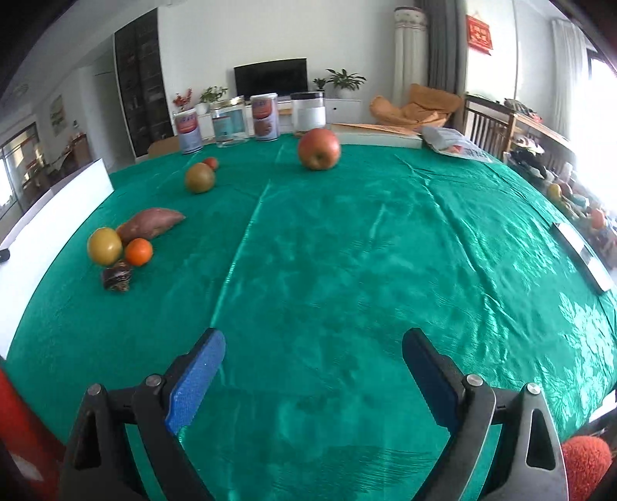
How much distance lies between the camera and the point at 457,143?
16.10 inches

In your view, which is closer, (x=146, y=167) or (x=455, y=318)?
(x=455, y=318)

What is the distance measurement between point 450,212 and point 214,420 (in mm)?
329

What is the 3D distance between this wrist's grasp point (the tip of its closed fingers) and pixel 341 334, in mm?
39

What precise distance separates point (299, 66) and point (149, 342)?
2.984 meters

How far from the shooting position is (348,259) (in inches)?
8.44

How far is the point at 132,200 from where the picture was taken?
1.165 ft

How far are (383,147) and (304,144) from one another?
0.229 meters

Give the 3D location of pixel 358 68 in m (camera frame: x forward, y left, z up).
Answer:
(2.037, -0.538, 2.278)

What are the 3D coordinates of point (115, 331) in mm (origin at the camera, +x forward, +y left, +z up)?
(158, 182, -62)

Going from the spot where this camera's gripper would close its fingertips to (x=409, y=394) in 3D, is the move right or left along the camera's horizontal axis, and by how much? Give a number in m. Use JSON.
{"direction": "right", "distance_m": 0.060}

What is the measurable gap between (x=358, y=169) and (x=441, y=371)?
352mm

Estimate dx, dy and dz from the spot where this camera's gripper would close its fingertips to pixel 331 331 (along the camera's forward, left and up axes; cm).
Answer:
(3.4, -1.2, -1.0)

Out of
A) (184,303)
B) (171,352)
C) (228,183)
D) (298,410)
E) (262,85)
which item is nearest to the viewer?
(298,410)

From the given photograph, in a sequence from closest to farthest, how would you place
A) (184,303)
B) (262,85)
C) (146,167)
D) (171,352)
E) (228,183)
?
(171,352) < (184,303) < (228,183) < (146,167) < (262,85)

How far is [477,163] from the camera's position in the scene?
435mm

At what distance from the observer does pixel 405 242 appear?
0.752 ft

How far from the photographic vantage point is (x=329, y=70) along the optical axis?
2047 mm

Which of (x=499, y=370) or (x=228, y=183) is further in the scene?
(x=228, y=183)

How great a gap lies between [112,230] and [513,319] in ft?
1.442

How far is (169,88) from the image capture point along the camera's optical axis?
1951 mm

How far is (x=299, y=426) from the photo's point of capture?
116 millimetres

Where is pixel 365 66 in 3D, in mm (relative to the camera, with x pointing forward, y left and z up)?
(2007, -620, 2315)

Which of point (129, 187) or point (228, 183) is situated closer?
point (228, 183)

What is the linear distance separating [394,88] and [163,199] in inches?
110.58

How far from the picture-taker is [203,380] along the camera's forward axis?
0.084 meters

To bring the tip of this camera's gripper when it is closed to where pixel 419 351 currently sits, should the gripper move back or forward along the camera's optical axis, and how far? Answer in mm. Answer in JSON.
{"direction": "back", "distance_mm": 40}
